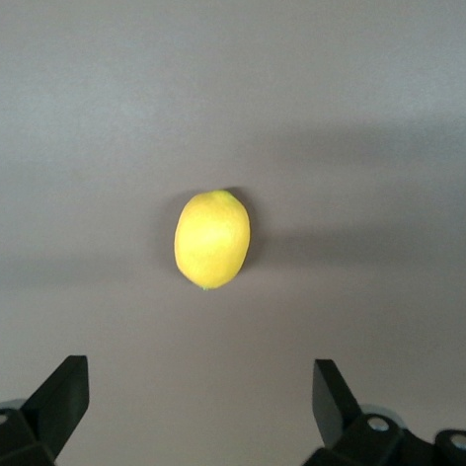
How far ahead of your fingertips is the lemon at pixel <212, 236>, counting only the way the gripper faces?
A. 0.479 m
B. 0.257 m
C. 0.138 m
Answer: C. 0.138 m
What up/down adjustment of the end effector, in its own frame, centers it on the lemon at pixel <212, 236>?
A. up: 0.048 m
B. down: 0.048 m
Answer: A. up: 0.048 m
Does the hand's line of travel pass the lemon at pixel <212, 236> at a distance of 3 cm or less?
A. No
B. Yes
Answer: A. No
